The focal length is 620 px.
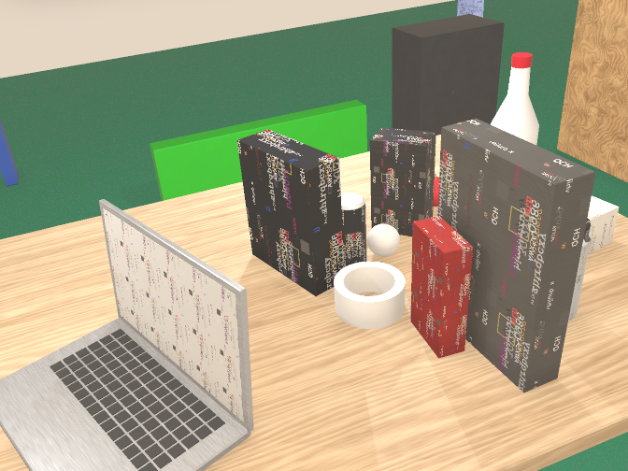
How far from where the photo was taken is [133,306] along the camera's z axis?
87.5 centimetres

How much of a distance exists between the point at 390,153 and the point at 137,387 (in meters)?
0.548

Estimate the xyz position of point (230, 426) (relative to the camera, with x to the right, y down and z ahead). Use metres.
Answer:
(-0.100, 0.229, 0.737)

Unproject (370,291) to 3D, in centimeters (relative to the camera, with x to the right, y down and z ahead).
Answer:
(8.9, 8.7, 97.1)

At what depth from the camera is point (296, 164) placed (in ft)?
2.892

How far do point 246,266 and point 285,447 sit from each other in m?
0.396

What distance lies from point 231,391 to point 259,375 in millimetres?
101

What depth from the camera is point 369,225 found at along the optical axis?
115.0 cm

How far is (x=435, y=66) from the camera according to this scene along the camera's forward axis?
2.817m

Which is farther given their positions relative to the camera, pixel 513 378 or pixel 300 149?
pixel 300 149

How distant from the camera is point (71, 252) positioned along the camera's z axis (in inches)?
44.64

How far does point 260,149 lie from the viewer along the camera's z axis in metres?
0.938

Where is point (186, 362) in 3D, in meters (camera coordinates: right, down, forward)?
(-0.167, 0.165, 0.799)

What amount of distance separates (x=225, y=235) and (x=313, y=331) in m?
0.332

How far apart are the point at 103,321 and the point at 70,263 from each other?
0.208 m

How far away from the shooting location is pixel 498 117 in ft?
3.348

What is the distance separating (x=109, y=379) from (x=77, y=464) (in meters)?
0.136

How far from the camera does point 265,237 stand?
102.5 cm

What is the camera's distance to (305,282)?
0.979 metres

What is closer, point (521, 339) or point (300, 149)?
point (521, 339)
